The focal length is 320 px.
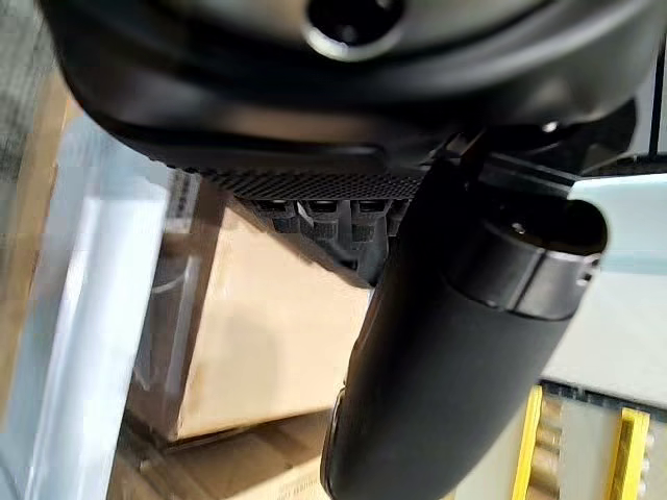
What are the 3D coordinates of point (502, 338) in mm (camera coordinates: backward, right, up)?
(-56, 27, -12)

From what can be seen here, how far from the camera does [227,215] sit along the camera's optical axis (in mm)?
253

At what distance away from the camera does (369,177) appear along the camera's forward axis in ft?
0.252

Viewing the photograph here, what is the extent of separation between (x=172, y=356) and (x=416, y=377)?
0.253 metres

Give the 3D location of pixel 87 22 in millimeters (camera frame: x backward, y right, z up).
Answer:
(-39, -33, 31)

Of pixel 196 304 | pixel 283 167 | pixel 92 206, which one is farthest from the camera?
pixel 196 304

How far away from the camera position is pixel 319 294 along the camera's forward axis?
352mm

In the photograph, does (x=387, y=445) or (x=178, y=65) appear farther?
(x=387, y=445)

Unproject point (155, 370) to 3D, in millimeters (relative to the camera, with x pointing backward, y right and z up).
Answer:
(-266, -159, -86)

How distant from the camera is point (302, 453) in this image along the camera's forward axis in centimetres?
33.3

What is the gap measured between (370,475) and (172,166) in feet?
0.290

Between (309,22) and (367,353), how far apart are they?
0.060m

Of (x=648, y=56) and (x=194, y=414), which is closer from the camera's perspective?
(x=648, y=56)

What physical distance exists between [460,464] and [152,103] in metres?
0.094

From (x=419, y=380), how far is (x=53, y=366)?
14.4 cm

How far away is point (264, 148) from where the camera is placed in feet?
0.184

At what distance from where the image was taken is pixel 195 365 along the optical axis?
0.814ft

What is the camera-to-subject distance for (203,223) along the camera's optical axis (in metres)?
0.261

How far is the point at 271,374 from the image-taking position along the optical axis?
311 millimetres

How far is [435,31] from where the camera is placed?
0.037m

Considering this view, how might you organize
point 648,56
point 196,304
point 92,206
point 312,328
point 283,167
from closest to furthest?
point 648,56
point 283,167
point 92,206
point 196,304
point 312,328

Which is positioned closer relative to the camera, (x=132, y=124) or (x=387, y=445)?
(x=132, y=124)

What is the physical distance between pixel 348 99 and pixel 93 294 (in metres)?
0.137
